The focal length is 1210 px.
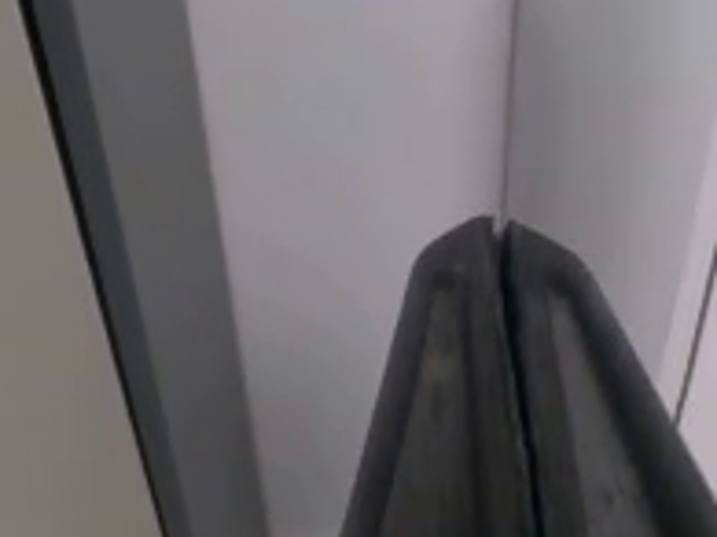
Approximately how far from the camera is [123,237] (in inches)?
13.62

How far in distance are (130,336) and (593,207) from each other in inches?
7.99

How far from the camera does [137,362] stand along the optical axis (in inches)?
14.73

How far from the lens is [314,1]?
61.8 centimetres

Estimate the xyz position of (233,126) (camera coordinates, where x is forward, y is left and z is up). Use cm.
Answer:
(67.2, 6.8, 7.7)

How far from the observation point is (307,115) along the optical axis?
2.192ft

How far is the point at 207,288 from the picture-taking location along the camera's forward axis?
595 mm

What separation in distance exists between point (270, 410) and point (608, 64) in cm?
47.0

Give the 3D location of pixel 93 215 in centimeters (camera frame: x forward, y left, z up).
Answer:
(33.4, 7.2, 1.4)

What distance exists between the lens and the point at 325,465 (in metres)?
0.896

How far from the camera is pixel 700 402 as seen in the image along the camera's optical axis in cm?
41.1

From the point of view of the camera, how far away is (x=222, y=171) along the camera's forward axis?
0.691 m

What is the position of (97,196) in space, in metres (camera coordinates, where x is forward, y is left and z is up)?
(0.332, 0.070, 0.019)

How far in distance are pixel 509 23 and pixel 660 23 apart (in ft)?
0.897

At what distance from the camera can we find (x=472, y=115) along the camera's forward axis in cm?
67.7
